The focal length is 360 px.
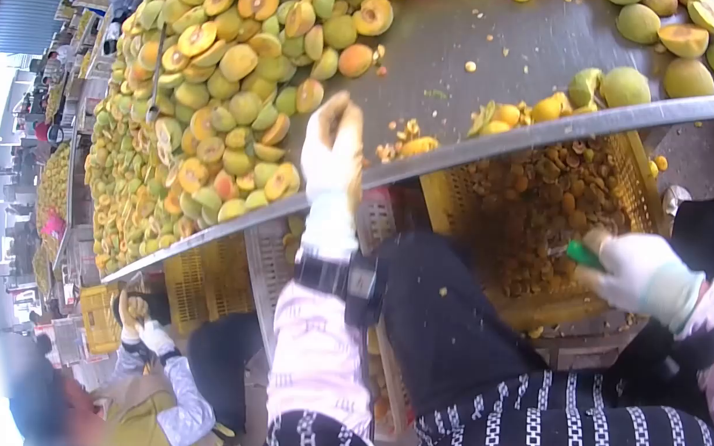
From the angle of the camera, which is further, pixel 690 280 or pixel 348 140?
pixel 348 140

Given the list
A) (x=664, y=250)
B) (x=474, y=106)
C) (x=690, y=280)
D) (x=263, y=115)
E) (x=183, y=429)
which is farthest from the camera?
(x=183, y=429)

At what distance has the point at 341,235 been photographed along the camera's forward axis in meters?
0.354

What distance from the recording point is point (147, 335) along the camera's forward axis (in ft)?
2.937

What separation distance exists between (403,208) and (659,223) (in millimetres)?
533

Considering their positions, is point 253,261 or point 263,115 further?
point 253,261

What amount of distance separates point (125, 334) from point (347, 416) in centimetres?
103.5

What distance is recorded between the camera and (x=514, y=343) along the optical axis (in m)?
0.408

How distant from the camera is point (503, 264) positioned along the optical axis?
2.424ft

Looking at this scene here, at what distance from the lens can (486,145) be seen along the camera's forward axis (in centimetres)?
34.5

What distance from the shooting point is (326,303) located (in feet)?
1.072

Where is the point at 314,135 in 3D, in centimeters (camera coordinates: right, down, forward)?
(-4.7, -9.4, 37.1)

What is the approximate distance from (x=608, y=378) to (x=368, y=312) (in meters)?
0.290

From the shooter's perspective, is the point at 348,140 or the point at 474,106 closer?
the point at 348,140

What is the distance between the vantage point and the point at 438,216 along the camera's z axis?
0.572m

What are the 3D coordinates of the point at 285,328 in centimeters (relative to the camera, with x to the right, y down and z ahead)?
(-7.1, 9.9, 32.9)

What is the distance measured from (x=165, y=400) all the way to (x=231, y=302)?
465 mm

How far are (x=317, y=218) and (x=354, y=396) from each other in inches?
7.00

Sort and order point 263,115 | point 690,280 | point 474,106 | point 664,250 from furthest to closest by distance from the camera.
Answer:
point 263,115, point 474,106, point 664,250, point 690,280

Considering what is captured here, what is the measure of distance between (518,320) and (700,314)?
1.005ft

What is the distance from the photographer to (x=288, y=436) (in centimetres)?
24.7

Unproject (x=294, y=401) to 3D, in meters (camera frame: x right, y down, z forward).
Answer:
(-0.059, 0.153, 0.281)

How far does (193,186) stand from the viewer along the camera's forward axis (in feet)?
2.027
